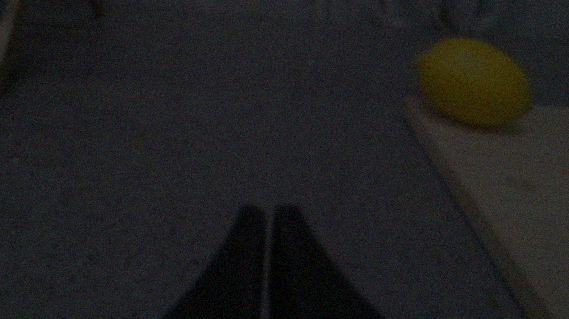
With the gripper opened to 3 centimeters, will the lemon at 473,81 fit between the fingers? No
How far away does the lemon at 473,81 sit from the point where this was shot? About 36.3 centimeters
